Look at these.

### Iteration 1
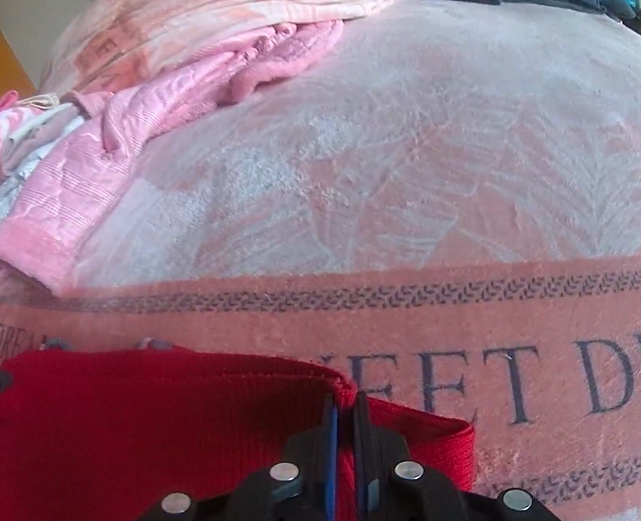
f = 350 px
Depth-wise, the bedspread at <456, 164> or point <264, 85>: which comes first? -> That's the bedspread at <456, 164>.
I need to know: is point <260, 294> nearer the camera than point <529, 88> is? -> Yes

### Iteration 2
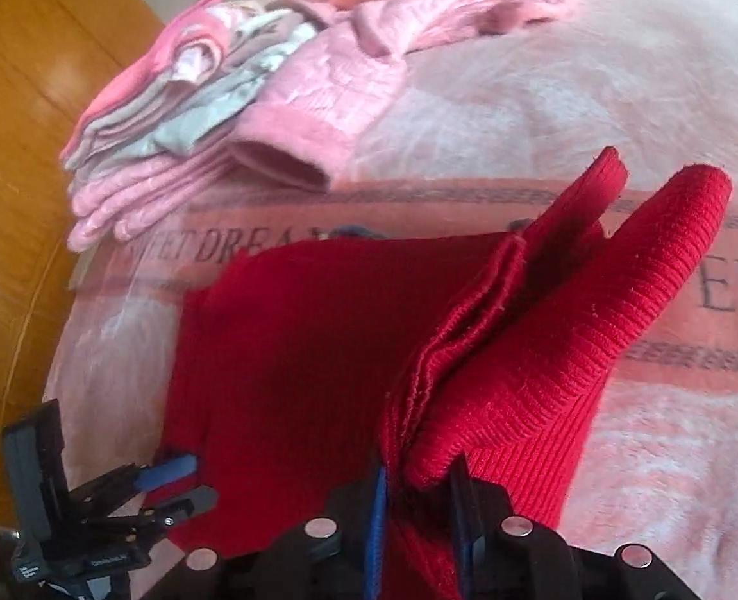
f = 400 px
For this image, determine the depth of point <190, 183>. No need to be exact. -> 48 centimeters.
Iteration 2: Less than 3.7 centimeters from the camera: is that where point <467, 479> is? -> No
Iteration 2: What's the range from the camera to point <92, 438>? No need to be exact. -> I'd say 39 centimeters.
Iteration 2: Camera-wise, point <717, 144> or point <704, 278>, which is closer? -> point <704, 278>
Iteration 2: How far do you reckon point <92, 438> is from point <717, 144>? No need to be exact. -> Looks like 74 centimeters.
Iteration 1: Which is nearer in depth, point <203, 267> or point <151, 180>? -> point <203, 267>
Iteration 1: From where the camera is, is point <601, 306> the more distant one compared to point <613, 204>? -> No
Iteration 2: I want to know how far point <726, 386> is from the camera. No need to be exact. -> Depth: 15 centimeters.
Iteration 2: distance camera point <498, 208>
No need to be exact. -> Looks like 27 centimeters.
